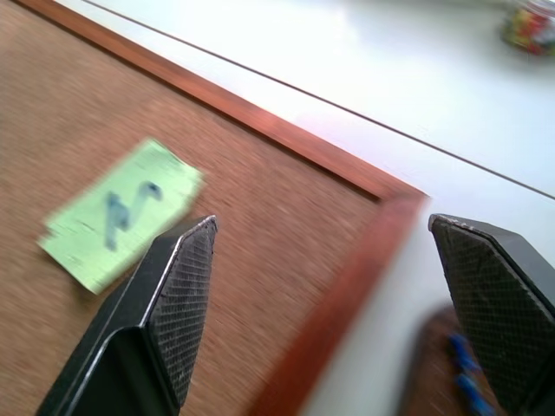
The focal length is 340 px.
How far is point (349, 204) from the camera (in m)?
0.177
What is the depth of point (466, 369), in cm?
13.4
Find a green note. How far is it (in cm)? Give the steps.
Position in the image: (95, 240)
Endpoints: (62, 265), (181, 161)
Size in the image = √((181 - 62)² + (265 - 161)²) = 158 px
Physical size ≈ 7.7 cm
Distance = focal length × physical size / size in the image = 340 × 7.7 / 158 = 16.6 cm
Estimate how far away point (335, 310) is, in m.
0.145
